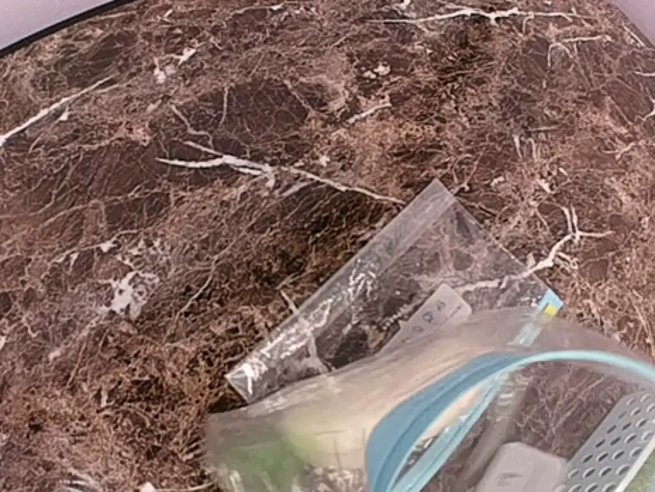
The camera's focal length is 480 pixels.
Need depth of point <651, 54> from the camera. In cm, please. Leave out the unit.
51.6
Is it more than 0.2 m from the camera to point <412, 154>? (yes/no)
Yes.
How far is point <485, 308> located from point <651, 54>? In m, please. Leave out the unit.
0.492
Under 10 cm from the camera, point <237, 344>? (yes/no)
No.
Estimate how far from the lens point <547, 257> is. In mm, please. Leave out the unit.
340
